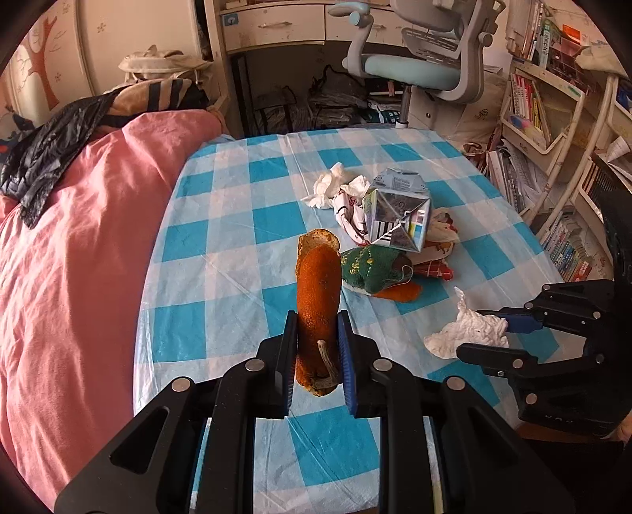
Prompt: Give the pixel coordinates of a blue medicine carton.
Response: Not visible

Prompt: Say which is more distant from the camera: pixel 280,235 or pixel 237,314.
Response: pixel 280,235

